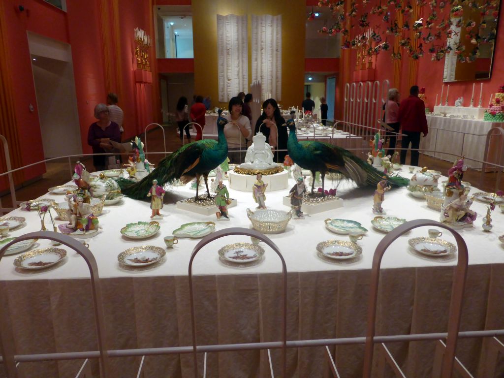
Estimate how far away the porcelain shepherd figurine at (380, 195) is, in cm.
250.0
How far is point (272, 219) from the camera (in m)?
2.211
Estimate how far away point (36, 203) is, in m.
2.707
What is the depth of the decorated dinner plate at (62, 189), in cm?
314.6
